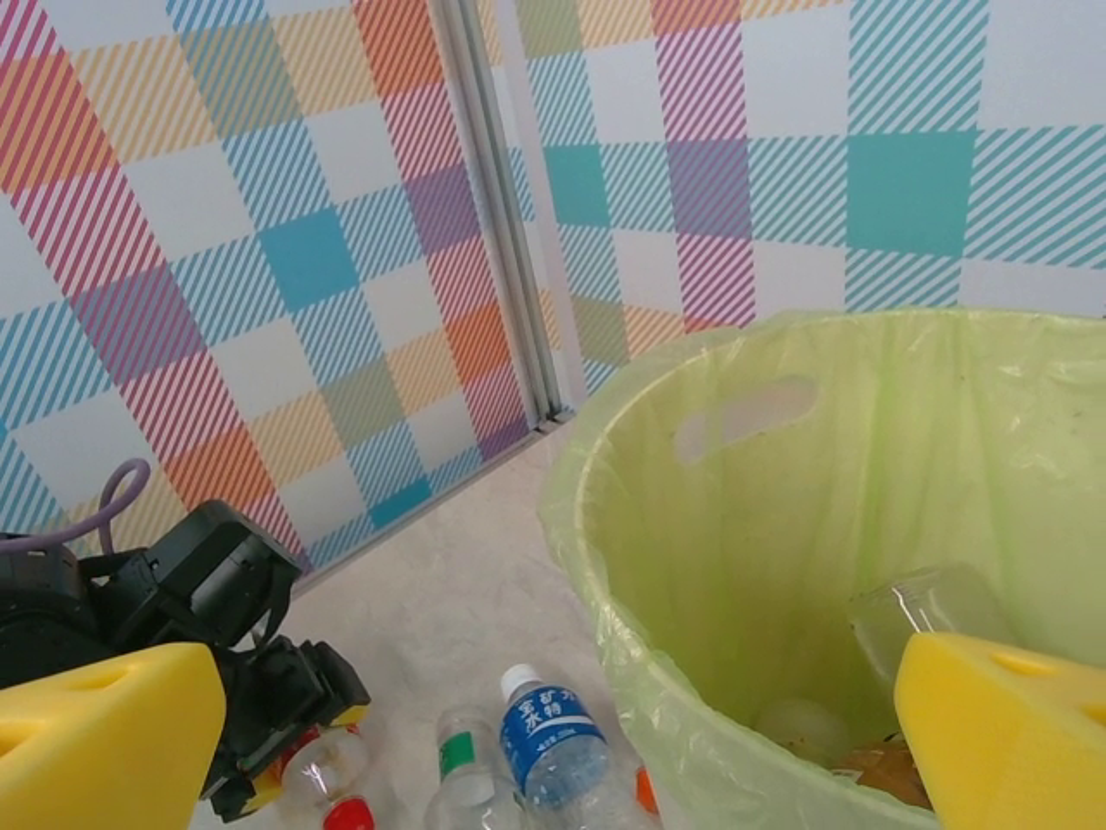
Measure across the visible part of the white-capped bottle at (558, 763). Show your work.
Actual size ≈ 6.0 cm
Endpoints: (521, 786), (602, 737)
Apparent size = √((602 − 521)² + (786 − 737)²) = 95 px
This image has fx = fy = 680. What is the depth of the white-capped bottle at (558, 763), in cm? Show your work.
Distance from the camera = focal length × actual size / apparent size = 680 × 6.0 / 95 = 42.9 cm
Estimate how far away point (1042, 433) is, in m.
0.32
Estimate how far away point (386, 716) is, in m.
0.55
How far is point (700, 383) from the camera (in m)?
0.33
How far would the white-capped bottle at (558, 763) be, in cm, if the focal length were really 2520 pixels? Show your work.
Distance from the camera = focal length × actual size / apparent size = 2520 × 6.0 / 95 = 159.2 cm
